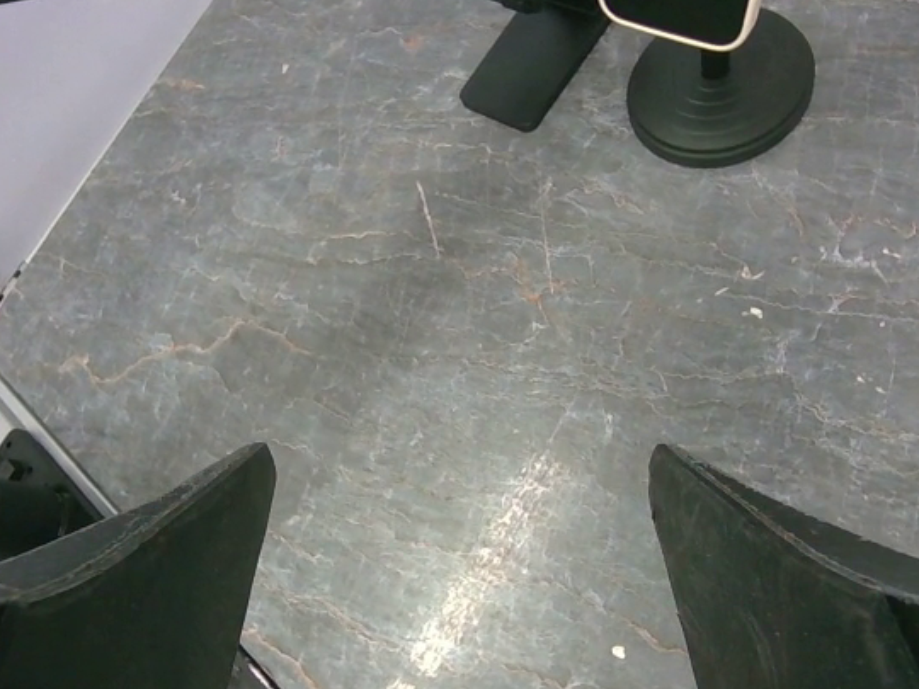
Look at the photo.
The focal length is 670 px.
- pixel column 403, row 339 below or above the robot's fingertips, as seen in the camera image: above
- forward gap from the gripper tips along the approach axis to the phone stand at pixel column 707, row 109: 30.7 centimeters
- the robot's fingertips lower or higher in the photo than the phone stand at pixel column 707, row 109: lower
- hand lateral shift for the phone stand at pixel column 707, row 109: right: 15.2 centimeters
